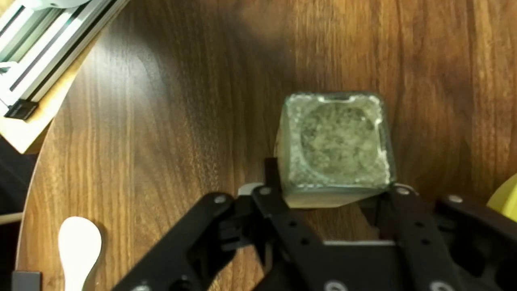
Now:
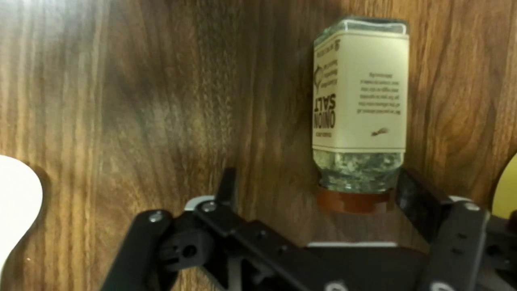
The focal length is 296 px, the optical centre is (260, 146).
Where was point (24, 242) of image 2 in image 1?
[94, 272]
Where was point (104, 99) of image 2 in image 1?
[134, 174]
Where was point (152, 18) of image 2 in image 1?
[160, 116]
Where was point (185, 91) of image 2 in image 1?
[184, 163]
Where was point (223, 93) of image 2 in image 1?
[211, 162]
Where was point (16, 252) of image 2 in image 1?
[90, 278]
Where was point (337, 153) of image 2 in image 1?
hidden
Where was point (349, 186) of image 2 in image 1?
hidden
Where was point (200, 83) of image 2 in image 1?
[194, 156]
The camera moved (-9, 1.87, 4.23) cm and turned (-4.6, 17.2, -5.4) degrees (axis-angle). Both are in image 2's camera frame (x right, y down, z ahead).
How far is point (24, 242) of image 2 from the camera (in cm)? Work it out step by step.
Match in image 1: (94, 272)
Lens distortion: small
With the camera's turn undone = (94, 272) rotated by (4.6, -17.2, 5.4) degrees = (-57, 250)
Disparity in x = -57 - 24 = -81 px
Pixels from centre = -57 - 260 = -317 px
Depth = (focal length * move right - pixels from centre * move ahead) / disparity = (296 * (-9) - (-317) * 4.23) / (-81) = (-2664 - (-1340.91)) / (-81) = -1323.09 / (-81) = 16.3 cm
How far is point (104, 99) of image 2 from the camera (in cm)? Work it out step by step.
Match in image 1: (134, 174)
Lens distortion: small
With the camera's turn undone = (134, 174) rotated by (4.6, -17.2, 5.4) degrees = (9, 134)
Disparity in x = 9 - 104 = -95 px
Pixels from centre = 9 - 260 = -251 px
Depth = (focal length * move right - pixels from centre * move ahead) / disparity = (296 * (-9) - (-251) * 4.23) / (-95) = (-2664 - (-1061.73)) / (-95) = -1602.27 / (-95) = 16.9 cm
